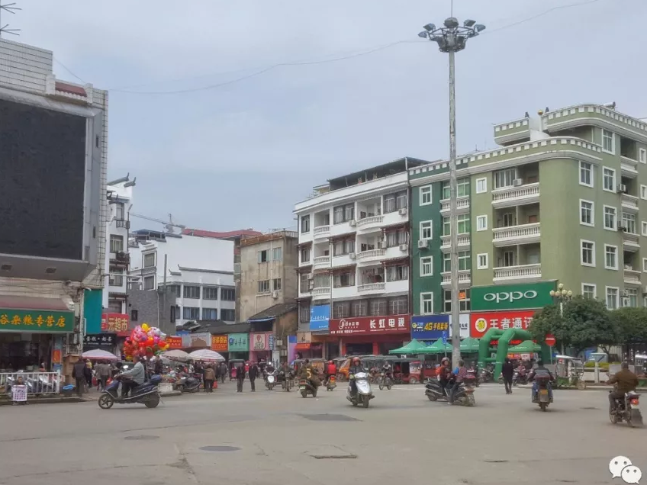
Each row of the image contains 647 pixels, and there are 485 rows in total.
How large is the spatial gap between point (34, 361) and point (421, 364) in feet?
83.8

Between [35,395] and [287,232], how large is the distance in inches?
1818

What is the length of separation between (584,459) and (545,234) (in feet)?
132

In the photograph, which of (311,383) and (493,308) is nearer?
(311,383)

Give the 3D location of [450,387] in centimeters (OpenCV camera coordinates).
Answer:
(396, 451, 2626)

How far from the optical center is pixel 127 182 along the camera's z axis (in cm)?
7145

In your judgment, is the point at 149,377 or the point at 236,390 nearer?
the point at 149,377

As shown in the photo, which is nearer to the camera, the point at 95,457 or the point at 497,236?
the point at 95,457

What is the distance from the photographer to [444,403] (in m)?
26.9

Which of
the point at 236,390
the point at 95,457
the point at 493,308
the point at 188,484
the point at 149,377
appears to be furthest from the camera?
the point at 493,308

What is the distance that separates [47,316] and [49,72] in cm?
922

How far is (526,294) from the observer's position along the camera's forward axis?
170ft

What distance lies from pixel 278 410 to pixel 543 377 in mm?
7421

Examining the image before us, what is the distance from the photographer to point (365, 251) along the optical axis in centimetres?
6288

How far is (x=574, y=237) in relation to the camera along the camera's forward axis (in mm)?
51245

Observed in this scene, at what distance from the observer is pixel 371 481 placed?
34.9 feet

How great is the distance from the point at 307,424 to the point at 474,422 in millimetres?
3844

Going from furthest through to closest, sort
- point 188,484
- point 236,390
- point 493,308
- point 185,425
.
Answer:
point 493,308
point 236,390
point 185,425
point 188,484

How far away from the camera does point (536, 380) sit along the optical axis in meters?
23.5

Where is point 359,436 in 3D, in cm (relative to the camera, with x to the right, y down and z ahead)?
(69, 369, 1605)

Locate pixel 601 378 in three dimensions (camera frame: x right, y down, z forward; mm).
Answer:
(13672, 6695, 41223)

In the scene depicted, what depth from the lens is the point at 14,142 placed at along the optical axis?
95.7 ft

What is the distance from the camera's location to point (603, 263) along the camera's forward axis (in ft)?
175
